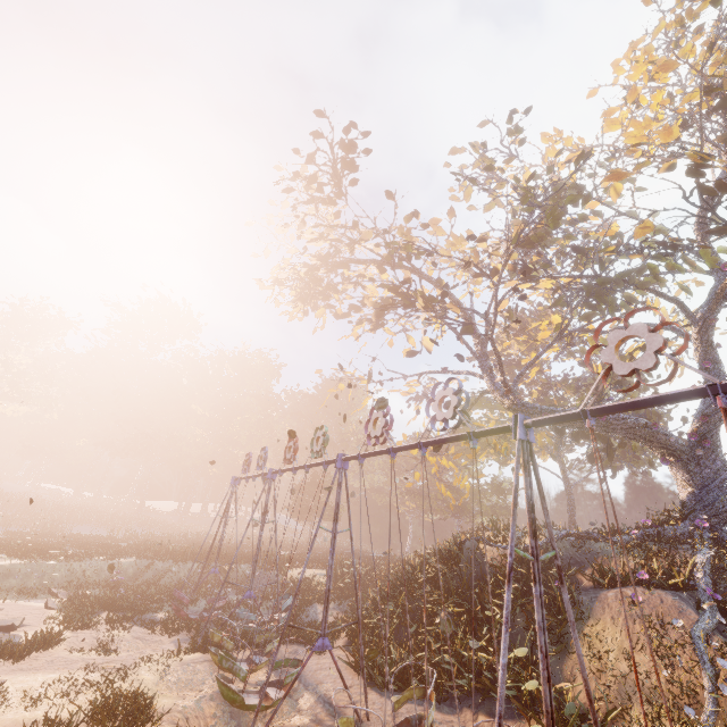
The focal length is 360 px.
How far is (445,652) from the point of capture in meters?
11.9

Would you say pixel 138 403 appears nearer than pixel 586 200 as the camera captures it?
No

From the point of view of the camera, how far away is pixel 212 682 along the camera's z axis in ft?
35.4

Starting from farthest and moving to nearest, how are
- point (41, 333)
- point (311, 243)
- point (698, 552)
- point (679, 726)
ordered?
point (41, 333) > point (311, 243) > point (698, 552) > point (679, 726)

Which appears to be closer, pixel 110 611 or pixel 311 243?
pixel 110 611

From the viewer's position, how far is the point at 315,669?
12.1 m

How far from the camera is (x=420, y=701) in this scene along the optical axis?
10258 millimetres

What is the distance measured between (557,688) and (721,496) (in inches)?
440

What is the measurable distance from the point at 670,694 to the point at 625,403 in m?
8.85

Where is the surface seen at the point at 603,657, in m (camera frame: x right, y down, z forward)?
(6.49, 7.93, 9.81)

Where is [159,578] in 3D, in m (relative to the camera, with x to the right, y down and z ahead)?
(-12.34, 13.03, 22.00)

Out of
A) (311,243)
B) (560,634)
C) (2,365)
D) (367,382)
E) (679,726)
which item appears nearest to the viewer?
(679,726)

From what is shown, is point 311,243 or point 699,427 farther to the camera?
point 311,243

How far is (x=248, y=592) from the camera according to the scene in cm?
1357

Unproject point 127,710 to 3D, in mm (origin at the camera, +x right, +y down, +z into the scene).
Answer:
(-5279, 7772, 8141)

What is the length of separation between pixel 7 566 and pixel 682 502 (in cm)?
3209

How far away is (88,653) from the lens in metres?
11.3

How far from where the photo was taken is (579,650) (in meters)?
5.09

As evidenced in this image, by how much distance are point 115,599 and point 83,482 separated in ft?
203

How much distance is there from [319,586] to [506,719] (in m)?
16.8

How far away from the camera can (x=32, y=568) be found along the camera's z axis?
18.8 meters

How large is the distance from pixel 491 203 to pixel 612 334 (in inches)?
484

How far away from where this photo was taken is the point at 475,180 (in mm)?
15617
